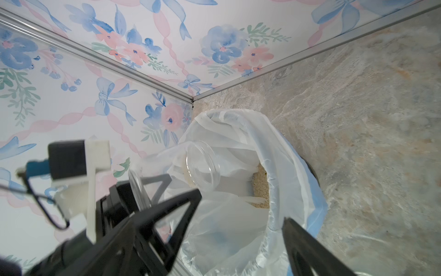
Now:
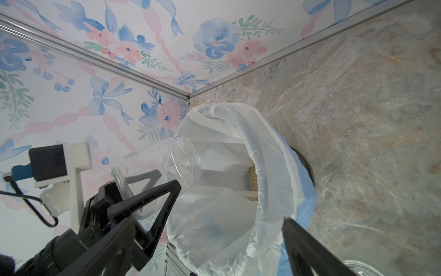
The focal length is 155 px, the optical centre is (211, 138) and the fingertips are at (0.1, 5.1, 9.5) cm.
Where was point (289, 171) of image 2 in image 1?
[299, 180]
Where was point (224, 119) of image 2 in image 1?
[232, 125]
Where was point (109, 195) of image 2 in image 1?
[122, 198]
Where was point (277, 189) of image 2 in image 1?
[288, 199]
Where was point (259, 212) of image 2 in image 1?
[270, 222]
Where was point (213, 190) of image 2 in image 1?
[218, 195]
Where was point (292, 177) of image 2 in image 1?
[303, 186]
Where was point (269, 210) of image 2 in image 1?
[280, 219]
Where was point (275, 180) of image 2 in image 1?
[286, 189]
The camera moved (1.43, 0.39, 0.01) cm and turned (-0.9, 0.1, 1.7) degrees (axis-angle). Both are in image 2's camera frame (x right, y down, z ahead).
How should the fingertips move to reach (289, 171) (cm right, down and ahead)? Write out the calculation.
Same point in image 1: (299, 180)
Lens distortion: small, but non-square pixels can throw off triangulation
Depth ≈ 19.5 cm
Right of the camera ≈ 9.9 cm
Down from the camera ≈ 3.9 cm
Offset = (right, down, depth) - fingertips = (9.9, 3.9, 19.5) - (0.1, 5.1, 9.5) = (9.8, -1.2, 10.0) cm
Between the fingers? no
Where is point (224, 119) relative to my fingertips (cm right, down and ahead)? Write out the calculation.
Same point in image 1: (232, 125)
Lens distortion: small
Corrected for the turn = (232, 125) rotated by (0.9, -0.1, -1.7) degrees = (231, 122)
Shift in x = 231 - 224 = 7 px, too small to triangulate
Depth ≈ 24.7 cm
Right of the camera ≈ 2.1 cm
Down from the camera ≈ -2.7 cm
Offset = (right, down, depth) - fingertips = (2.1, -2.7, 24.7) - (0.1, 5.1, 9.5) = (2.0, -7.8, 15.2) cm
Between the fingers? no
